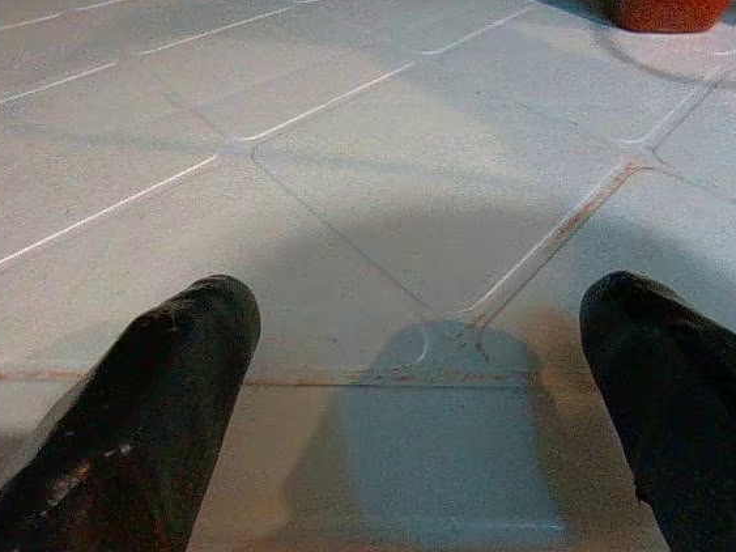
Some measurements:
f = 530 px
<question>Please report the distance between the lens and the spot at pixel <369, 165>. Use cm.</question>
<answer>Its depth is about 18.2 centimeters.</answer>
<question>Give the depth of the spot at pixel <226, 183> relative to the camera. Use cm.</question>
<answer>About 17.8 centimeters.</answer>
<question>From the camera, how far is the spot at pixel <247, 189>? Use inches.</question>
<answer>It's roughly 6.9 inches from the lens.</answer>
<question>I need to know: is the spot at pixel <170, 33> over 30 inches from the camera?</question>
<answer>no</answer>
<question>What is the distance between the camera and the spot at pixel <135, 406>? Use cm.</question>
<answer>6.4 centimeters.</answer>
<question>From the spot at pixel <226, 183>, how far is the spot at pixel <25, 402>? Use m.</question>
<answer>Around 0.089 meters.</answer>
